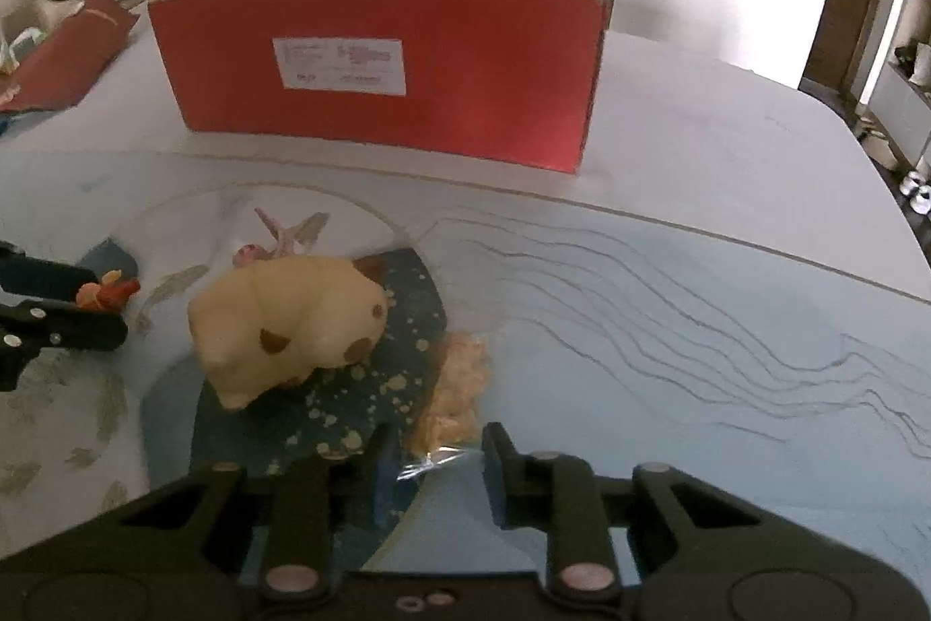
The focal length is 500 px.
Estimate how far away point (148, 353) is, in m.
0.207
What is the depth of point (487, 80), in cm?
23.9
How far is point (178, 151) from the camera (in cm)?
31.1
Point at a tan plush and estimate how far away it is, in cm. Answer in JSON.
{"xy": [278, 320], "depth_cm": 16.4}
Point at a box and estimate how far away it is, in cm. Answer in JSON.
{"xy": [454, 34], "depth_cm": 22.1}
